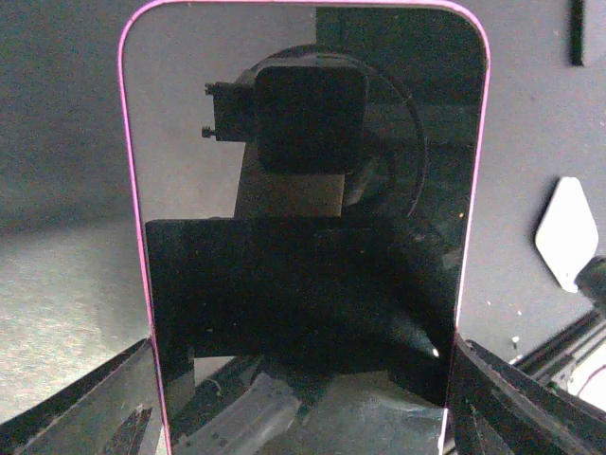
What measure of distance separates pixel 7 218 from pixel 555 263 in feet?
1.476

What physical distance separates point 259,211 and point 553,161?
359 millimetres

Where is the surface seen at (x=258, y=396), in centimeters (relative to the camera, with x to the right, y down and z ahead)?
(-1.1, 3.9, 8.7)

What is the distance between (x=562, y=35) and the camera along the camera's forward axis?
294 mm

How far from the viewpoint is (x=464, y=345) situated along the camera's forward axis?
0.283ft

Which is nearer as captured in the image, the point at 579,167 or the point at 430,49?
the point at 430,49

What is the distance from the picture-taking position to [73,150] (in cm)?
12.1

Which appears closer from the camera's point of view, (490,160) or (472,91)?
(472,91)

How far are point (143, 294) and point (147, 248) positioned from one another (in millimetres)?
77

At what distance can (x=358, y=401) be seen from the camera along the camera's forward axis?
9.0 centimetres

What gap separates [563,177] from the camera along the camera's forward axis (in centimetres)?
36.0

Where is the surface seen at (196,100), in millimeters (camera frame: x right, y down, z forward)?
(-20, -25, 71)

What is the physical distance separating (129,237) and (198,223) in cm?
7.5

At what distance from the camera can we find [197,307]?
8.1cm

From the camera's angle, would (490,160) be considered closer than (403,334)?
No

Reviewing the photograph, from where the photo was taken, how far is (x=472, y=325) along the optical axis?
0.320 m

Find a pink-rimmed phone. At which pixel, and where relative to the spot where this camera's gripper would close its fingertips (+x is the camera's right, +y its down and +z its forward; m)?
[303,237], offset (-0.001, -0.032, -0.017)

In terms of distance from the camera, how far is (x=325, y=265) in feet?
0.264
